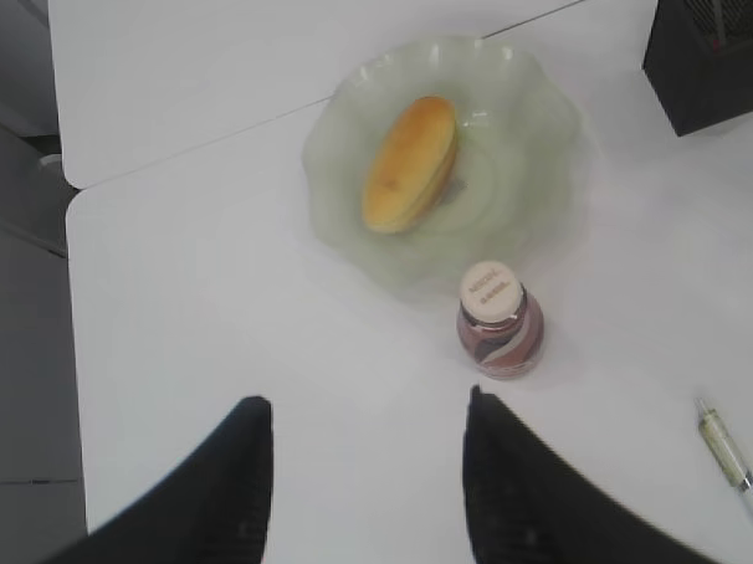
Find: distance between gripper tips and the pale green plate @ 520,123.

43.2 centimetres

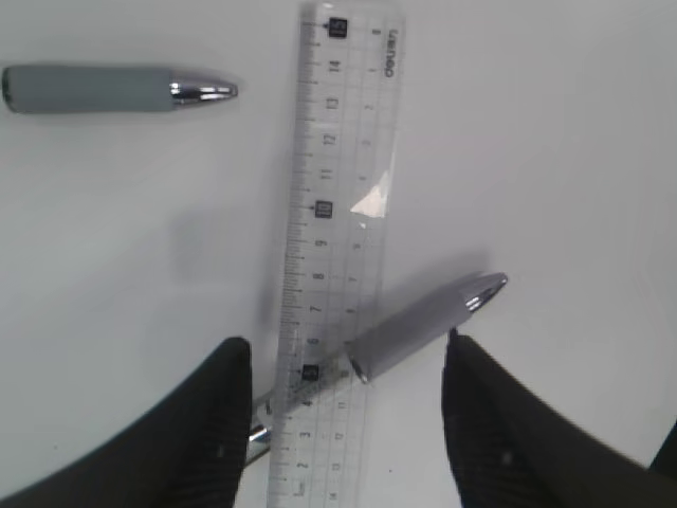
Find: distance between gripper tips and the pen @ 34,89.

10.4 centimetres

